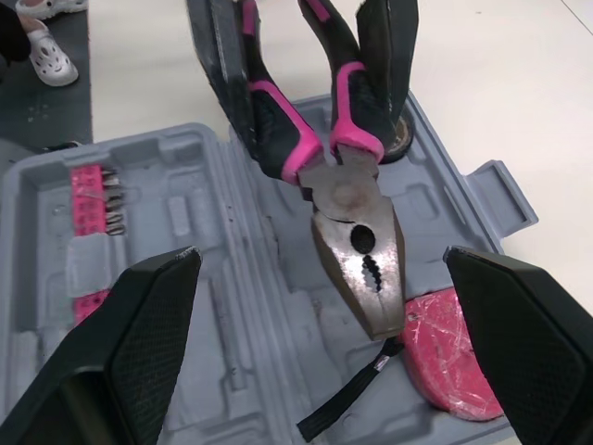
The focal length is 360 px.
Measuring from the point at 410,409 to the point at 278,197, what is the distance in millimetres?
128

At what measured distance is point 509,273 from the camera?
0.074 m

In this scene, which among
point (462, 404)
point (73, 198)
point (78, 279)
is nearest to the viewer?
point (462, 404)

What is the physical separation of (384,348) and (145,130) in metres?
0.205

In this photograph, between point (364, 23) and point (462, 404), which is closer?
point (364, 23)

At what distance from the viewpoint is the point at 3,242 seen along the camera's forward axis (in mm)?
190

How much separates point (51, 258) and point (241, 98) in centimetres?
15.4

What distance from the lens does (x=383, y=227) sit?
0.112 meters

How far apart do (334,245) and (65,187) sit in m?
0.187

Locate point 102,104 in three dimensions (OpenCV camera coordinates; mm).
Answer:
(-142, -87, 258)

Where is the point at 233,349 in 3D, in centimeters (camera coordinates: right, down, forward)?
(-3.1, 5.8, 16.9)

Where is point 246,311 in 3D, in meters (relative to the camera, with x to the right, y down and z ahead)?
(-0.025, 0.041, 0.174)

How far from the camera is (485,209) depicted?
0.197 metres

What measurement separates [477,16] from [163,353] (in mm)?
350

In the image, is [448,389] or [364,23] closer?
[364,23]

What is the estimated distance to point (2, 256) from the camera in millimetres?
187

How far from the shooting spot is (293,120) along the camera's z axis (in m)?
0.125

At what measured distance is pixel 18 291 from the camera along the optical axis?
182 millimetres

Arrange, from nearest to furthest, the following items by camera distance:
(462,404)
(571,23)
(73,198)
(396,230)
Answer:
(396,230)
(462,404)
(73,198)
(571,23)

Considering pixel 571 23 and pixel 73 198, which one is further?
pixel 571 23

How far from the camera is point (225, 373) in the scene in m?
0.164

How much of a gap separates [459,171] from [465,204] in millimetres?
20

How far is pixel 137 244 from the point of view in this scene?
204 millimetres
